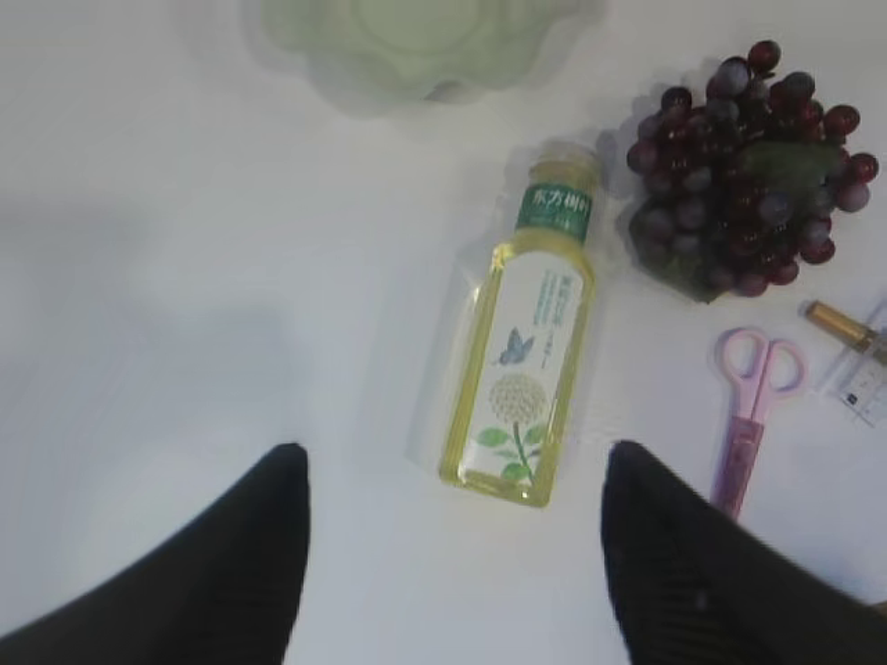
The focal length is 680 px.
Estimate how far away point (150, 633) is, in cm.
6.6
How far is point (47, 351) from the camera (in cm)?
40.9
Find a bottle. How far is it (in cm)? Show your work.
Pixel: (537, 291)
Endpoints: (477, 308), (584, 332)
Apparent size = sqrt((584 - 477)**2 + (332 - 308)**2) = 110 px
Real size ~ 5.8 cm
Depth = focal length * real size / apparent size = 680 * 5.8 / 110 = 35.9 cm
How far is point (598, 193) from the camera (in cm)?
43.9
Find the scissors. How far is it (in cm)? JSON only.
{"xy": [756, 391], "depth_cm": 41.2}
